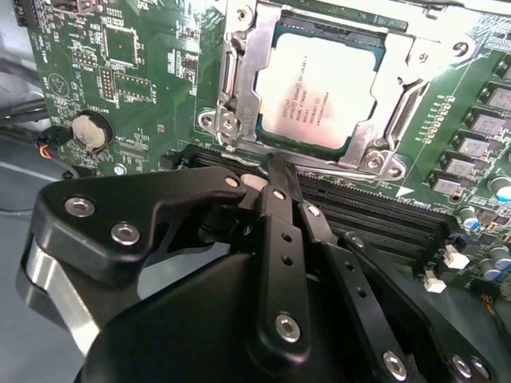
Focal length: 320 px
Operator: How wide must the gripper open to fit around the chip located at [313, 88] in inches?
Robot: The width across the chip located at [313, 88] works out to 1.9 inches.
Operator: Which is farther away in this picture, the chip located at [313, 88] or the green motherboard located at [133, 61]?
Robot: Checking the chip located at [313, 88] against the green motherboard located at [133, 61], the farther from the camera turns out to be the green motherboard.
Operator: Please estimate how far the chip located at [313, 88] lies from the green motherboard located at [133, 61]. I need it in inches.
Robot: The real-world distance between the chip located at [313, 88] and the green motherboard located at [133, 61] is approximately 3.4 inches.
